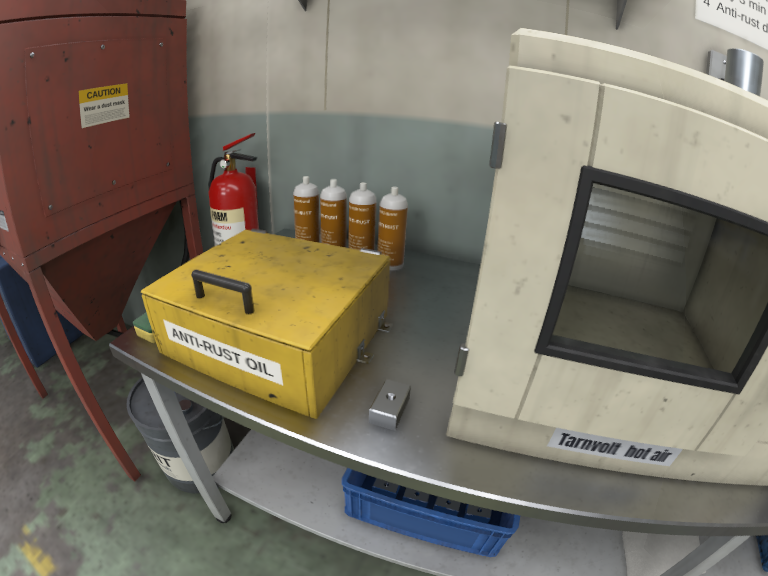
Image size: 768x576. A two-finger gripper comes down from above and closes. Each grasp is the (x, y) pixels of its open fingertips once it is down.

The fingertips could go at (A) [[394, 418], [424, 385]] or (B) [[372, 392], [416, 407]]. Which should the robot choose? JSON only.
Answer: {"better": "B", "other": "finger_hits_object"}

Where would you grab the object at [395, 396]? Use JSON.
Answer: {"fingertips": [[369, 402], [410, 414]]}

